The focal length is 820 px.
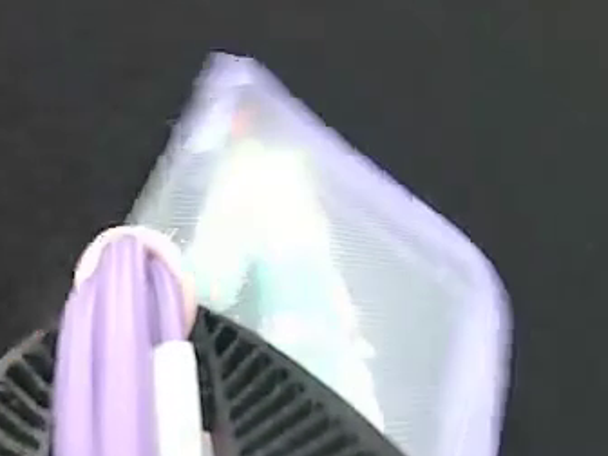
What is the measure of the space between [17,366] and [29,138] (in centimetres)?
17.0

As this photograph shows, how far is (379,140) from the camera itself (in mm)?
313

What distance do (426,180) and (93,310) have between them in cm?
21.3

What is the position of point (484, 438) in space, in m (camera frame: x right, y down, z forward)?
(0.059, 0.070, 0.284)

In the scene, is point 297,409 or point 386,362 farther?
point 386,362

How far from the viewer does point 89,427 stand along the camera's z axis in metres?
0.102

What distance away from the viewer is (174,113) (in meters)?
0.289

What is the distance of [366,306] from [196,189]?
0.070m

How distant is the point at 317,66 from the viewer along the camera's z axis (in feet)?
1.035

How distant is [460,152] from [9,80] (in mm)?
170

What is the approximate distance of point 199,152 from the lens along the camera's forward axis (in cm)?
28.4

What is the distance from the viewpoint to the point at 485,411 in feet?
0.945

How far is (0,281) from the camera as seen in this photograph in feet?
0.820

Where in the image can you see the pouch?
[337, 250]

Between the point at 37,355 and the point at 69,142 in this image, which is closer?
the point at 37,355

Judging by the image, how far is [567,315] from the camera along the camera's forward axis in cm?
31.6

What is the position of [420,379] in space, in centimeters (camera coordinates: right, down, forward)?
(3.8, 5.0, 28.3)
